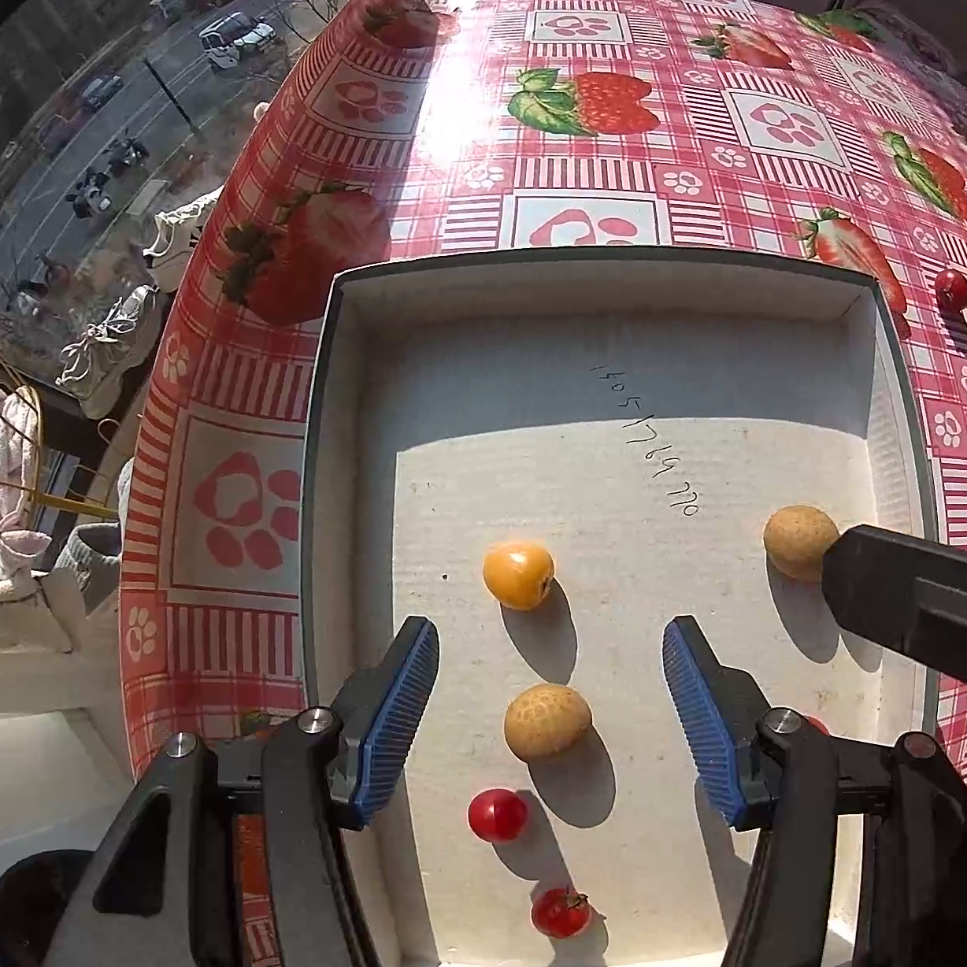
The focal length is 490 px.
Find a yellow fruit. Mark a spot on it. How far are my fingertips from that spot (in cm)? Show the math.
Where the fingertips would meet: at (549, 627), depth ≈ 13.1 cm
Yellow fruit: at (516, 572), depth ≈ 14.5 cm
Forward = object depth - fingertip depth = 14.5 - 13.1 = 1.4 cm
Right of the fingertips ≈ -1.0 cm
Down from the fingertips ≈ -1.3 cm
Distance = √(forward² + right² + down²) = √(1.4² + (-1.0)² + (-1.3)²) = 2.2 cm
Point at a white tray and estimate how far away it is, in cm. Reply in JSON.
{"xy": [468, 422], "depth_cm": 17.2}
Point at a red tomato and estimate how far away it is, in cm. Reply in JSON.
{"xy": [495, 813], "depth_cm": 13.5}
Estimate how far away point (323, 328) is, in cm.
14.6
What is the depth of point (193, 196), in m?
0.581
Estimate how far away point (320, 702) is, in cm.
13.1
